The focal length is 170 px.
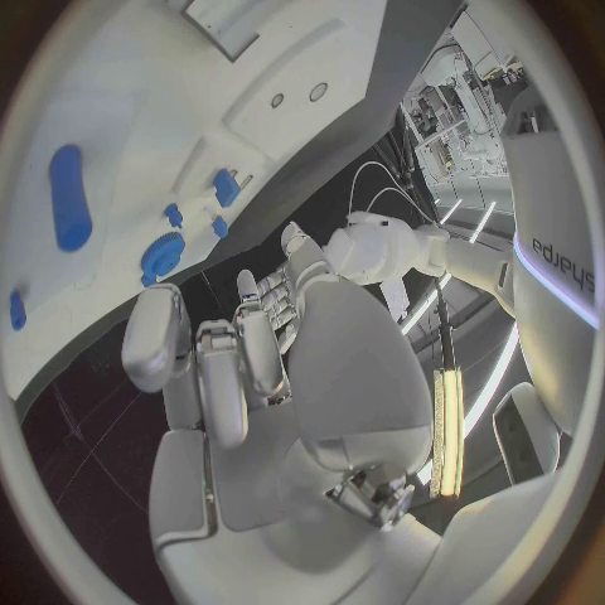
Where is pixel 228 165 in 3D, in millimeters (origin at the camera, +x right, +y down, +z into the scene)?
(-70, -113, 146)

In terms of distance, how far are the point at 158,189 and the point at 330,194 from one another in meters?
0.707

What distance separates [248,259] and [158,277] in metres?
0.717

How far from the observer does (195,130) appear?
0.284 ft

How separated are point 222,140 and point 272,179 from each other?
0.175 metres

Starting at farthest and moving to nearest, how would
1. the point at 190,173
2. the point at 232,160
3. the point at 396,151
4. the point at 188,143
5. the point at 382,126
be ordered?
the point at 396,151 > the point at 382,126 > the point at 232,160 > the point at 190,173 > the point at 188,143

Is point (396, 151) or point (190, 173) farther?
point (396, 151)

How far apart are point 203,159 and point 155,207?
0.057 metres

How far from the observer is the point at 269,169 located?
225mm

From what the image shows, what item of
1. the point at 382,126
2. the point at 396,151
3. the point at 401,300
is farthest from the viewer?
the point at 401,300

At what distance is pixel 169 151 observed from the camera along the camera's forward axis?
0.273 feet

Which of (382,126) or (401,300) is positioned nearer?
(382,126)

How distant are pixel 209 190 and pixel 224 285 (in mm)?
815

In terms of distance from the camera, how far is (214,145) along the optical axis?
0.366 feet

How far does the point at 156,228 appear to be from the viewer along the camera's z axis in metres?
0.138

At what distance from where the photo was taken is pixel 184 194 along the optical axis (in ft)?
0.423

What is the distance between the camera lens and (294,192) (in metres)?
0.444

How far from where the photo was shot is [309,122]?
6.71 inches

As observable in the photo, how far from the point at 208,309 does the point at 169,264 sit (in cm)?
76.3

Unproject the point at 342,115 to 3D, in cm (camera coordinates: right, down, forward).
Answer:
(7.1, -23.5, 20.0)

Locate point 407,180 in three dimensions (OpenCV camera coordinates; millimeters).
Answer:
(453, -396, 540)

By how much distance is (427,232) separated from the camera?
36.3 cm

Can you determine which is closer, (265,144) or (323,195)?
(265,144)
